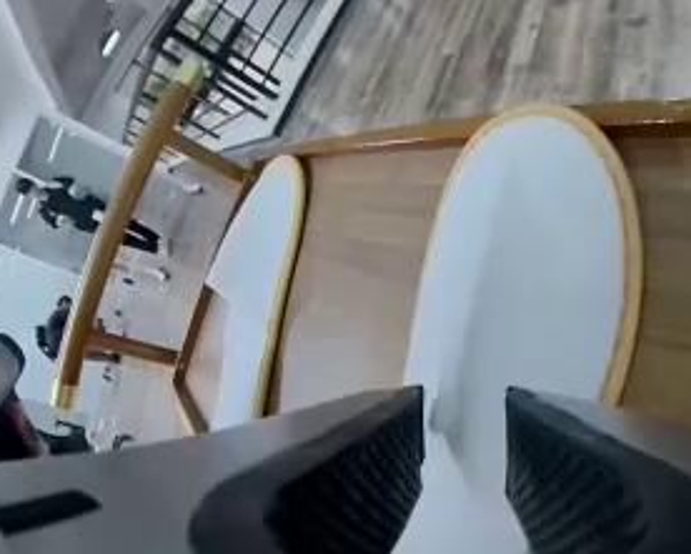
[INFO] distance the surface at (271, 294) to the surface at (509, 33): 1330 millimeters
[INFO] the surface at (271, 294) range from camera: 321 millimeters
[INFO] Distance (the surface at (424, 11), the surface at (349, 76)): 575 millimeters
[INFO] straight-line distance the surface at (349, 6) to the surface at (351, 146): 2972 millimeters
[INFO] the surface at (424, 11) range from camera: 1624 millimeters
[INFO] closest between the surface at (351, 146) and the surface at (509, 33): the surface at (351, 146)
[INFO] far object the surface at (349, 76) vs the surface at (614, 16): the surface at (349, 76)
